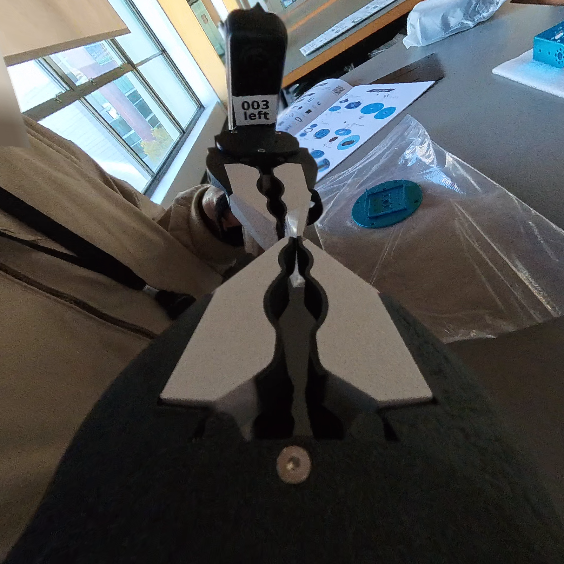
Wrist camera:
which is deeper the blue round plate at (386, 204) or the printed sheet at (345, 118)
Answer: the printed sheet
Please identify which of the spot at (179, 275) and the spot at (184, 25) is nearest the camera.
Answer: the spot at (179, 275)
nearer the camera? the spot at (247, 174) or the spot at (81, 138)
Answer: the spot at (247, 174)
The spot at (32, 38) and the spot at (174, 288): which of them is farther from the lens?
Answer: the spot at (32, 38)
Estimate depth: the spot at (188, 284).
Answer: 0.356 m
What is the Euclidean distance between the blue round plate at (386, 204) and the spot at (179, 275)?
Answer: 0.261 m
